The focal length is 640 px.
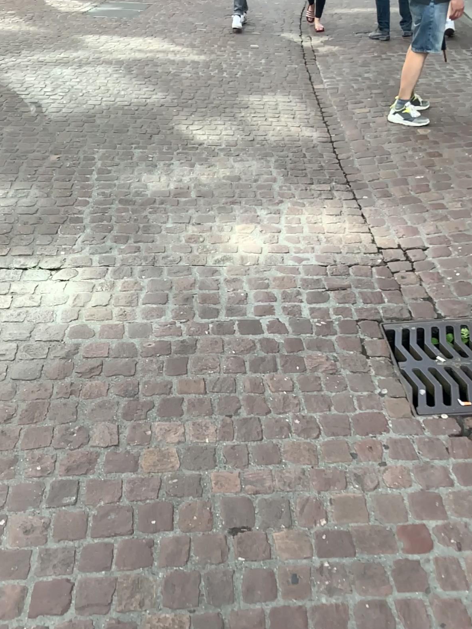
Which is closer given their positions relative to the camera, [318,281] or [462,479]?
[462,479]

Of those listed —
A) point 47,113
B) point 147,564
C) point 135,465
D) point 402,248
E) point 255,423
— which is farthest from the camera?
point 47,113

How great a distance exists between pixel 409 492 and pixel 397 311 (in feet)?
3.08

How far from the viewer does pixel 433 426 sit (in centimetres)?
202

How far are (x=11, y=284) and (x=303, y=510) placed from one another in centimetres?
159

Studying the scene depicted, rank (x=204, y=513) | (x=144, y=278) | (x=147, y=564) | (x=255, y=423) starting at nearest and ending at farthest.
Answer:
1. (x=147, y=564)
2. (x=204, y=513)
3. (x=255, y=423)
4. (x=144, y=278)

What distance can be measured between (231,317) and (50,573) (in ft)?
3.92

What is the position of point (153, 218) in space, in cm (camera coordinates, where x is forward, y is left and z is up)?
(317, 41, 47)

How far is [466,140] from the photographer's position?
408 centimetres

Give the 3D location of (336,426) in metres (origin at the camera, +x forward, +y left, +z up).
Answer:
(2.01, -0.32, -0.35)

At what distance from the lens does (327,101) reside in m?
4.91

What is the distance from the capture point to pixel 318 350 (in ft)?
7.64

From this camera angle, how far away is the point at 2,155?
12.7 ft

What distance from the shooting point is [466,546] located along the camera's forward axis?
1.63 metres

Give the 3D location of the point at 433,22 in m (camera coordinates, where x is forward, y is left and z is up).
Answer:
(3.91, -1.20, 1.78)

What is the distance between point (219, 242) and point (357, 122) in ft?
6.63

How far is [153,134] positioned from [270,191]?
1.16 metres

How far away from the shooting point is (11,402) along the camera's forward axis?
207cm

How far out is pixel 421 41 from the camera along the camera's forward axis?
3.94m

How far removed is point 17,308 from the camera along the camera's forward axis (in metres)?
2.51

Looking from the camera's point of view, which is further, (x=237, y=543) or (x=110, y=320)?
(x=110, y=320)

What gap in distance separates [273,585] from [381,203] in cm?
231

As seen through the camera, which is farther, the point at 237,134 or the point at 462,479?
the point at 237,134
